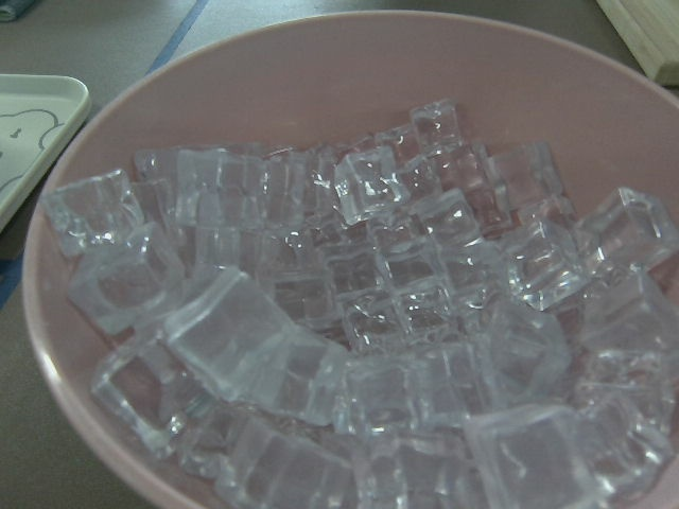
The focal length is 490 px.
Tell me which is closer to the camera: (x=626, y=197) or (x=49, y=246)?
(x=49, y=246)

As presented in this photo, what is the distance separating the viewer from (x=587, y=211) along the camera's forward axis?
20.2cm

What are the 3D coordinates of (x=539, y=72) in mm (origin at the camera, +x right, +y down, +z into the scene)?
(81, -75, 200)

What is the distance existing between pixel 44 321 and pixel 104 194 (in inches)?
1.88

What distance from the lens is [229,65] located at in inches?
7.82

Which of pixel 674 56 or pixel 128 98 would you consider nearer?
pixel 128 98

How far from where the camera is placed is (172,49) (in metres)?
0.389

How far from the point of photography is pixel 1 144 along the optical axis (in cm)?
31.0

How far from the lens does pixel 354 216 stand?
205 mm

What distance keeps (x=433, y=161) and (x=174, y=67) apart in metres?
0.111

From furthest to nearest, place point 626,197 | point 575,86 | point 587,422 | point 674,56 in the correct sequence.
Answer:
1. point 674,56
2. point 575,86
3. point 626,197
4. point 587,422

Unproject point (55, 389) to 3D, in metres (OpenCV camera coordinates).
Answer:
(-0.062, 0.029, 0.108)

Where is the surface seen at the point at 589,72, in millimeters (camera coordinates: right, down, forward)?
(95, -71, 188)

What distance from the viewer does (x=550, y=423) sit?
0.112 m

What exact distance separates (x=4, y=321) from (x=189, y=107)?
136 mm

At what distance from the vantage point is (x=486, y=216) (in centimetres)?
20.8

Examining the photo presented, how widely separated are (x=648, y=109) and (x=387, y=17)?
4.18 inches

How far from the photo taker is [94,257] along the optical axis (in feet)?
0.460

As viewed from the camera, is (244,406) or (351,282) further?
(351,282)

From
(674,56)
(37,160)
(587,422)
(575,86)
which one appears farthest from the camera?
(674,56)

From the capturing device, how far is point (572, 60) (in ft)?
0.626

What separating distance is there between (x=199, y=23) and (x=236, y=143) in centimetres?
26.3
